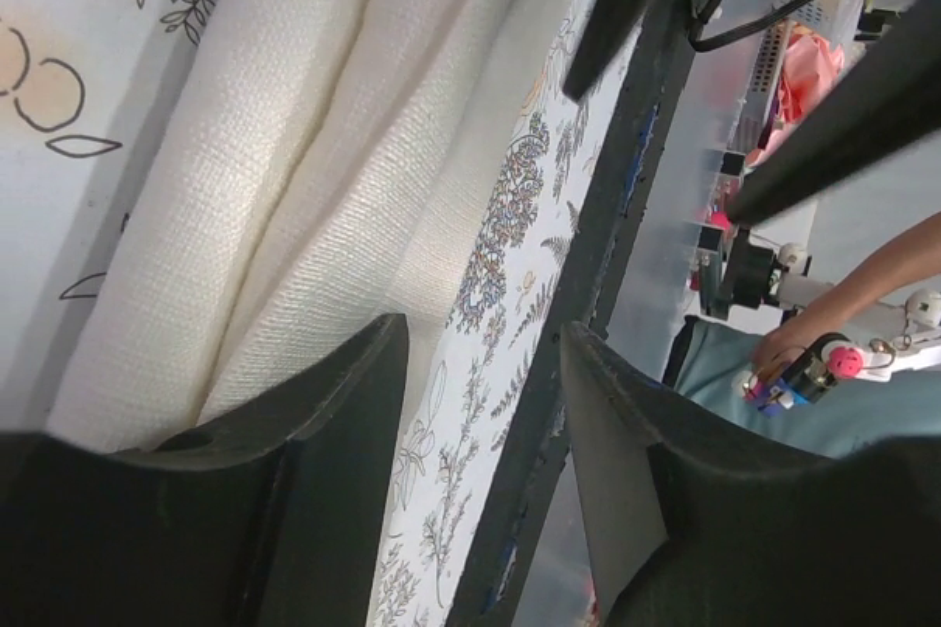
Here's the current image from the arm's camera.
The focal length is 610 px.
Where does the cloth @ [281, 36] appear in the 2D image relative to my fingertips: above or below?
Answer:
above
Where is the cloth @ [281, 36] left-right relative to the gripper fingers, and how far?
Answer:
1.2 inches to the left
